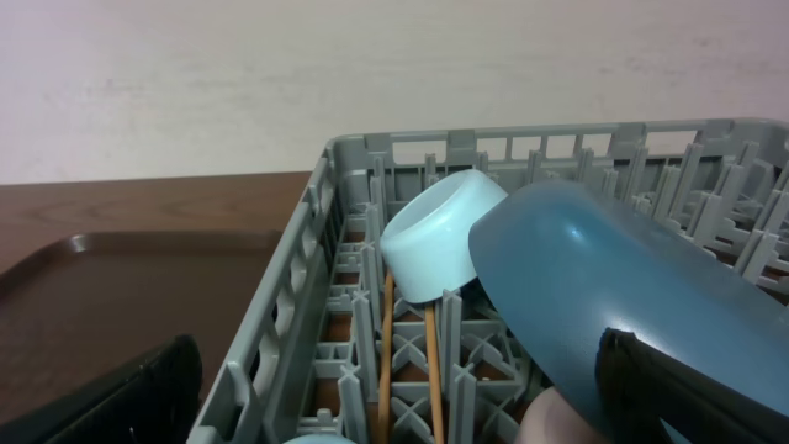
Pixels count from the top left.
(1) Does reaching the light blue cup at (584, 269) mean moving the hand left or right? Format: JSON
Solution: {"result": "right"}
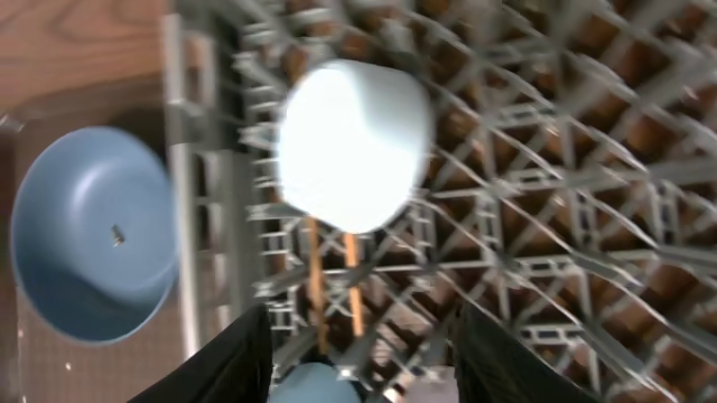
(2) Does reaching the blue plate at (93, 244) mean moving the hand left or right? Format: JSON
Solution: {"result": "left"}
